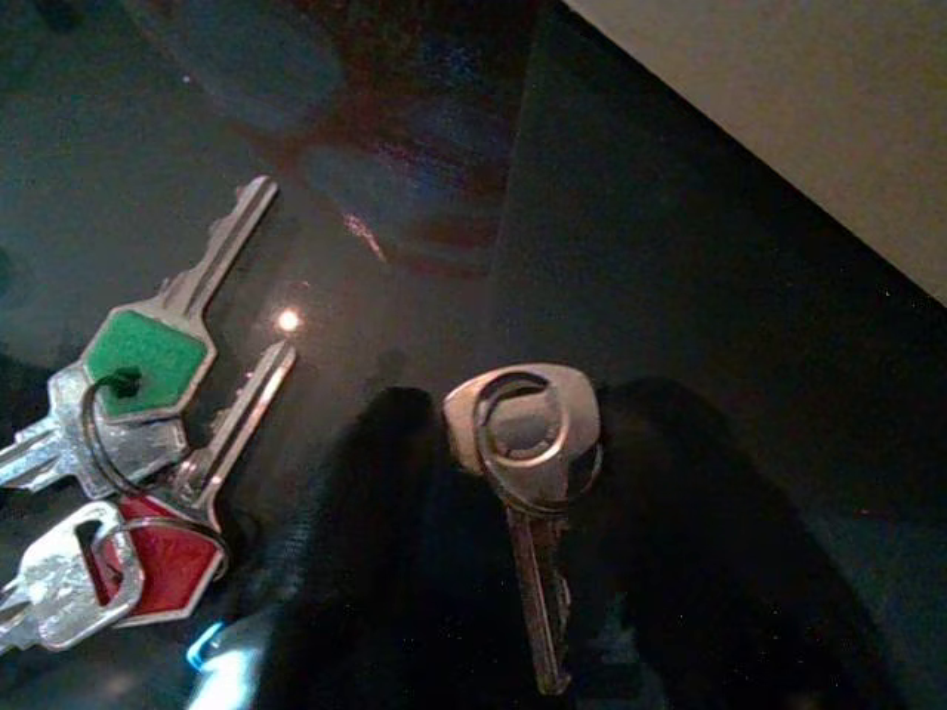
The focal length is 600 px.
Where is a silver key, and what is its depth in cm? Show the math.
Location: (51, 607)
Edge pixels: (35, 540), (89, 634)
Size in the image = √((89 − 35)² + (634 − 540)²) = 108 px
Real size ≈ 1.9 cm
Distance = focal length × real size ÷ size in the image = 600 × 1.9 ÷ 108 = 10.6 cm
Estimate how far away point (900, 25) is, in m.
0.09
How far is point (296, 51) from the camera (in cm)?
13.2
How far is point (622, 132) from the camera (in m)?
0.13
